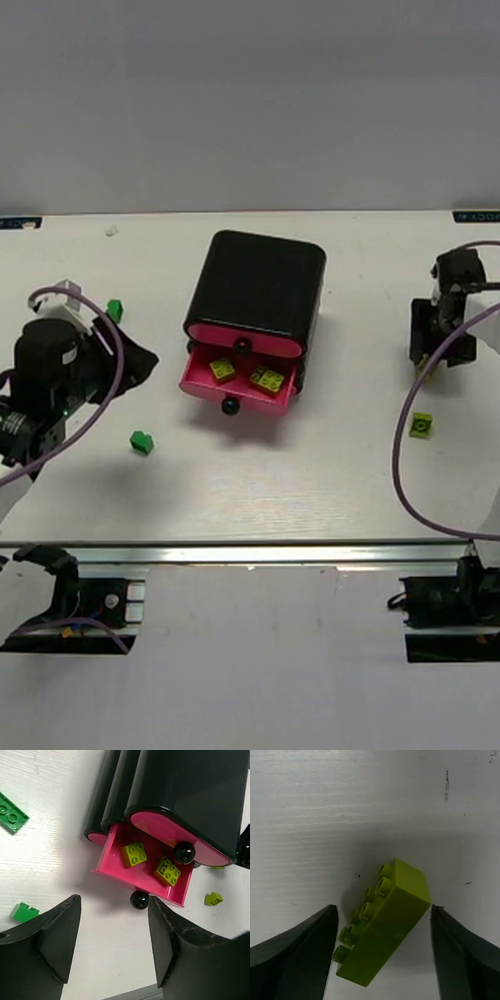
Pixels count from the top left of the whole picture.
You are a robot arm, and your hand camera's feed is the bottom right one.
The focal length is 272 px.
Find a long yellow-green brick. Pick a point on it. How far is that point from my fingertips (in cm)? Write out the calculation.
Where the fingertips would meet: pixel (384, 912), depth ~ 14.9 cm
Long yellow-green brick: pixel (381, 933), depth ~ 13.2 cm
Ahead = object depth - fingertip depth = 13.2 - 14.9 = -1.7 cm
Right of the fingertips ~ 0.0 cm
Down from the fingertips ~ 0.8 cm
Total distance = sqrt(ahead**2 + right**2 + down**2) = sqrt((-1.7)**2 + 0.0**2 + 0.8**2) = 1.9 cm
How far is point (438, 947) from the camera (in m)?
0.13
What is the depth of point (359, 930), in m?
0.14
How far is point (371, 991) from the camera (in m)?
0.20
